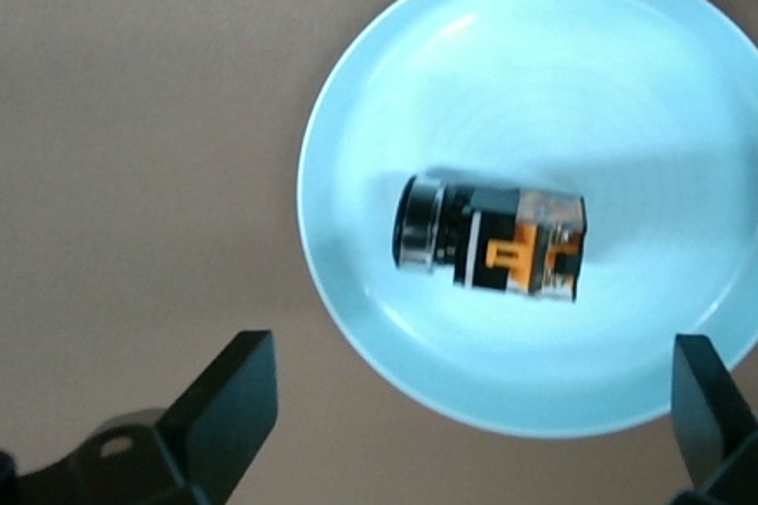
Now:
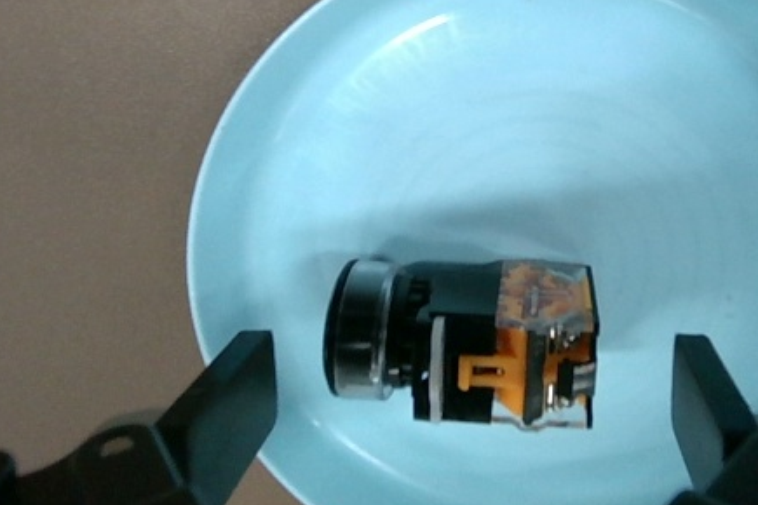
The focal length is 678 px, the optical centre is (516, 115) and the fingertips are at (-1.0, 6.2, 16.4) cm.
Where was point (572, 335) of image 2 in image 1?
[567, 234]
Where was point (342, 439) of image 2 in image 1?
[394, 313]
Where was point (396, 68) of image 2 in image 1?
[456, 42]
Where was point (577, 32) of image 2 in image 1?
[589, 27]
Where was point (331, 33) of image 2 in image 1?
[416, 13]
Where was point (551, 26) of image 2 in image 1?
[570, 22]
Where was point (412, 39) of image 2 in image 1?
[469, 22]
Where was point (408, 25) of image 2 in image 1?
[468, 11]
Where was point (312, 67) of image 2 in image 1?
[398, 37]
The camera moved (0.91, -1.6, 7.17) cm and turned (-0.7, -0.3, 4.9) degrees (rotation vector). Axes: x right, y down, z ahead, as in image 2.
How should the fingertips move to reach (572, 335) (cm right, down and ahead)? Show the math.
Same point in image 1: (567, 234)
Lens distortion: small
Without the rotation = (567, 234) rotated by (0.7, 0.3, -4.9) degrees = (580, 221)
Shift in y = 221 - 335 = -114 px
Pixels from centre = 221 - 115 = 106 px
Depth = (focal length · move down - pixels from centre · move ahead) / shift = (678 · (-1.6) - 106 · 7.17) / (-114) = (-1084.8 - 760.02) / (-114) = -1844.82 / (-114) = 16.2 cm
Right of the camera = (x - centre x) · depth / focal length = (572 - 516) · 16.2 / 678 = 1.3 cm
Down from the camera = (y - centre y) · depth / focal length = (335 - 115) · 16.2 / 678 = 5.3 cm
Offset = (right, down, depth) - fingertips = (1.3, 5.3, 16.2) - (-1.0, 6.2, 16.4) = (2.3, -0.9, -0.2) cm
Would the fingertips close on that exact spot? maybe
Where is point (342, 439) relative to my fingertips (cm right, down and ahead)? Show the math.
Same point in image 1: (394, 313)
Lens distortion: small
Without the rotation = (394, 313) rotated by (0.7, 0.3, -4.9) degrees = (415, 313)
Shift in y = 313 - 439 = -126 px
Pixels from centre = 313 - 115 = 198 px
Depth = (focal length · move down - pixels from centre · move ahead) / shift = (678 · (-1.6) - 198 · 7.17) / (-126) = (-1084.8 - 1419.66) / (-126) = -2504.46 / (-126) = 19.9 cm
Right of the camera = (x - centre x) · depth / focal length = (342 - 516) · 19.9 / 678 = -5.1 cm
Down from the camera = (y - centre y) · depth / focal length = (439 - 115) · 19.9 / 678 = 9.5 cm
Offset = (right, down, depth) - fingertips = (-5.1, 9.5, 19.9) - (-1.0, 6.2, 16.4) = (-4.1, 3.3, 3.5) cm
Would the fingertips close on that exact spot? no
